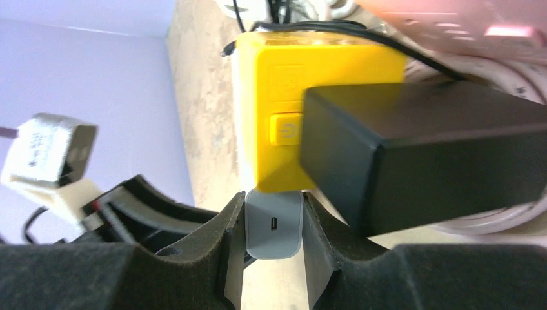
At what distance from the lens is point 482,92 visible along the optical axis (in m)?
0.105

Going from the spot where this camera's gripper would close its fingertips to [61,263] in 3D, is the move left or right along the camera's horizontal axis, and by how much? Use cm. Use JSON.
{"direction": "left", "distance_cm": 2.3}

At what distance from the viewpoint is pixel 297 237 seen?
0.134m

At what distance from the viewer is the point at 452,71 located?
0.123 m

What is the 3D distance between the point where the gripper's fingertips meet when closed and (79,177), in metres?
0.148

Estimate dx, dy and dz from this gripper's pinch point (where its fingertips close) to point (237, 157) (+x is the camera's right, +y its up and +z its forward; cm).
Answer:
(-5.4, 2.8, 23.2)

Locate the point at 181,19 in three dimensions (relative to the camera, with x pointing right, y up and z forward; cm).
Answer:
(-19.4, 27.9, 55.6)

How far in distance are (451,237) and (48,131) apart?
24.0cm

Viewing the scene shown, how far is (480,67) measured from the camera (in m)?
0.117

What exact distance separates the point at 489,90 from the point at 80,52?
0.785 m

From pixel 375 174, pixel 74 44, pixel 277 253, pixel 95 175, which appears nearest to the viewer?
pixel 375 174

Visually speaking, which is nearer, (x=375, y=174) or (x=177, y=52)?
(x=375, y=174)

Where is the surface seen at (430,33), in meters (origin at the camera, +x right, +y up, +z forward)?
(0.060, 0.050, 0.110)

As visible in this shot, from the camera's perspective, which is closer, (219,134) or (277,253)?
(277,253)

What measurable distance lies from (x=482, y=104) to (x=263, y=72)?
0.075 meters

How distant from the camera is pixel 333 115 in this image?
0.278ft

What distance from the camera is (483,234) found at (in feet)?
0.411

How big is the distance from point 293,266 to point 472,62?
237 mm

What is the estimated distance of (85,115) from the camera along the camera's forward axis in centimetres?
60.3

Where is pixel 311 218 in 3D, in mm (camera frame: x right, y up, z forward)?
(13, -24, 113)

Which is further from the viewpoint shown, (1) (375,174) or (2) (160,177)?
(2) (160,177)

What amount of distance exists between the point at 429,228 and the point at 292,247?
0.082 m

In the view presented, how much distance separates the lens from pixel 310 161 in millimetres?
104

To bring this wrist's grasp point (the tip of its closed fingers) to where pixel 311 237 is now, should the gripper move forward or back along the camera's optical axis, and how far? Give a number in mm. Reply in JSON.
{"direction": "back", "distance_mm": 48}

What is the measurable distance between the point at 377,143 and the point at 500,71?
87 millimetres

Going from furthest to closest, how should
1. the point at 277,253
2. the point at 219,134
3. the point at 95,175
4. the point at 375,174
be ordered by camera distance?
the point at 95,175, the point at 219,134, the point at 277,253, the point at 375,174

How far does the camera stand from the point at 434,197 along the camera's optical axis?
83 millimetres
